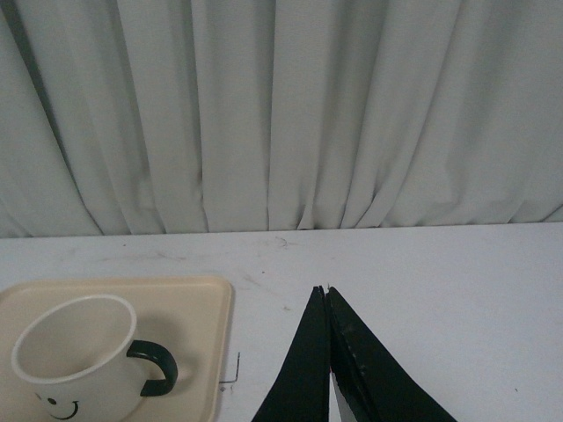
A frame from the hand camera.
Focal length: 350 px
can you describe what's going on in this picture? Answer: a white mug with a dark handle and a smiley face sits on a beige tray at the left of a white surface. dark gripper fingers reach in from the bottom. pale curtains hang across the back.
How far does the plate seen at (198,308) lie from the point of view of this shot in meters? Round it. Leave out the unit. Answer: 0.44
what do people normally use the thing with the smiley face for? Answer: drinking hot drinks
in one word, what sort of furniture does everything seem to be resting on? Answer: table
